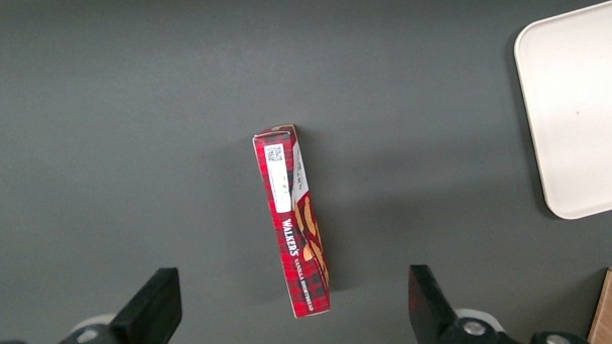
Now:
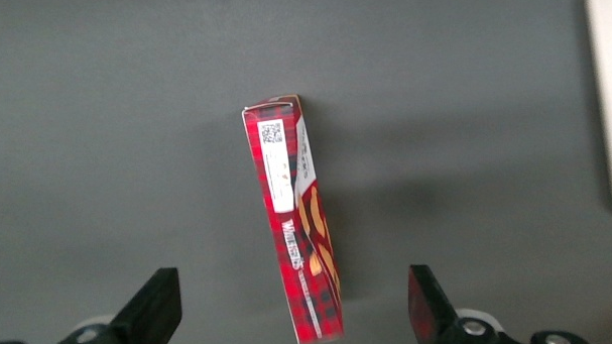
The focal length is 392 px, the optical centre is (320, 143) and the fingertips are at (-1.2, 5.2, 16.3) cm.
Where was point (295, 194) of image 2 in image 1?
[292, 200]
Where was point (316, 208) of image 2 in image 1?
[308, 213]
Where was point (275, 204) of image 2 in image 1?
[277, 206]
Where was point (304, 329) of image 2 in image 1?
[300, 305]
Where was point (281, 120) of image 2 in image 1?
[282, 144]
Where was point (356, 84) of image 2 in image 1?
[339, 116]
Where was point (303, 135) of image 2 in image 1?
[298, 156]
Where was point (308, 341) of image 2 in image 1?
[302, 314]
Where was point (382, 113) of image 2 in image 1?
[360, 139]
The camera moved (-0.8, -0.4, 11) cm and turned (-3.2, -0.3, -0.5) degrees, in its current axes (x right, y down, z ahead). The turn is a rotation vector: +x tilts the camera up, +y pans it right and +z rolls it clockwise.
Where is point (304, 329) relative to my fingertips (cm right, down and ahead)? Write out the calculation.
Match in image 1: (300, 305)
Lens distortion: small
Without the rotation = (300, 305) rotated by (3.2, 0.3, 0.5) degrees = (301, 280)
Shift in y = 280 - 329 = -49 px
Pixels from centre = 280 - 143 = 137 px
Depth = (focal length * move down - pixels from centre * move ahead) / shift = (392 * (-0.4) - 137 * 11) / (-49) = (-156.8 - 1507) / (-49) = -1663.8 / (-49) = 34.0 cm
Right of the camera = (x - centre x) * depth / focal length = (304 - 320) * 34.0 / 392 = -1.4 cm
Down from the camera = (y - centre y) * depth / focal length = (329 - 143) * 34.0 / 392 = 16.1 cm
From the fingertips = (right, down, depth) - fingertips = (-1.4, 16.1, 34.0) - (-1.2, 5.2, 16.3) = (-0.2, 10.9, 17.7) cm
Would closing now pinch that exact spot? no
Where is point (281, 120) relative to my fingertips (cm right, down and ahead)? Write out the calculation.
Match in image 1: (282, 144)
Lens distortion: small
Without the rotation = (282, 144) rotated by (3.2, 0.3, 0.5) degrees = (284, 122)
Shift in x = 284 - 281 = 3 px, too small to triangulate
Depth: about 28.1 cm
Right of the camera = (x - centre x) * depth / focal length = (281 - 320) * 28.1 / 392 = -2.8 cm
Down from the camera = (y - centre y) * depth / focal length = (120 - 143) * 28.1 / 392 = -1.6 cm
From the fingertips = (right, down, depth) - fingertips = (-2.8, -1.6, 28.1) - (-1.2, 5.2, 16.3) = (-1.6, -6.8, 11.8) cm
Would closing now pinch that exact spot? no
